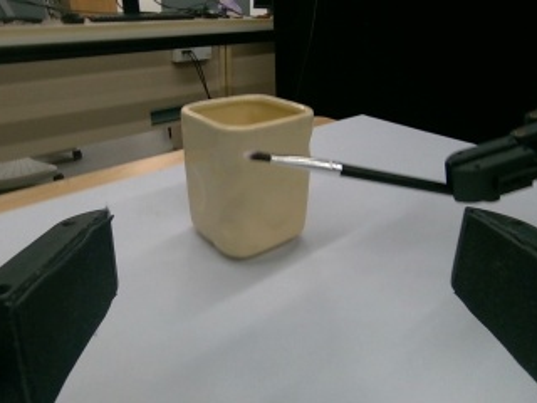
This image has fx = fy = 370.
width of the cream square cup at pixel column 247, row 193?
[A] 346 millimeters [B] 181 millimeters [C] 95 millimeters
C
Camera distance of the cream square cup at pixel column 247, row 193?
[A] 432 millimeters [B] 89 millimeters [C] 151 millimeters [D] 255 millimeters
D
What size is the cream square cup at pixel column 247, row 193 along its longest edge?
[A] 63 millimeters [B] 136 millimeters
B
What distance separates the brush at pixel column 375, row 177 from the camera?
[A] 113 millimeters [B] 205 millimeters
B
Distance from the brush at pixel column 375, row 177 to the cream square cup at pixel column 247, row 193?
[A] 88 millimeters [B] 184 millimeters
A
